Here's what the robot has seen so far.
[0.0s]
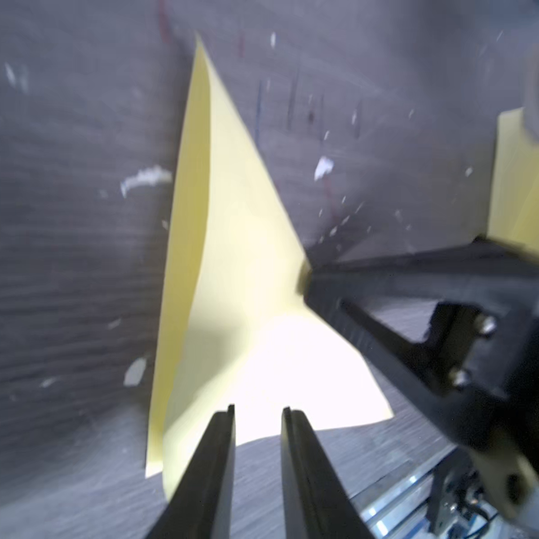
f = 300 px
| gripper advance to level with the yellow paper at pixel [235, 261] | 39 mm. |
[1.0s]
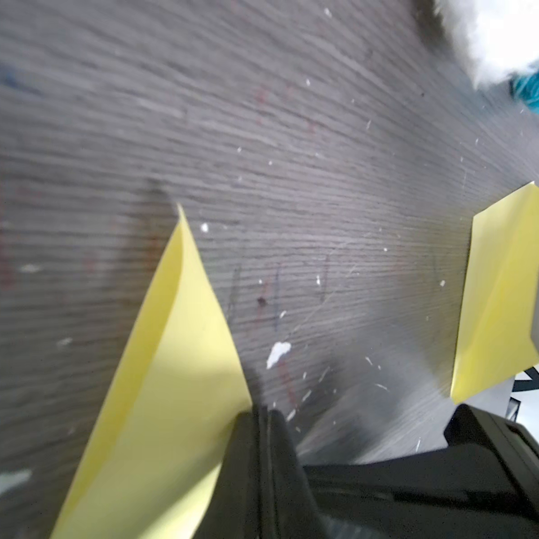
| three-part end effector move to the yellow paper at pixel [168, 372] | Left 19 mm, up 35 mm, back 10 mm. |
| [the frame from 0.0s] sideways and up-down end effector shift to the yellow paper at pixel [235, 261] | Left 6 mm, up 37 mm. |
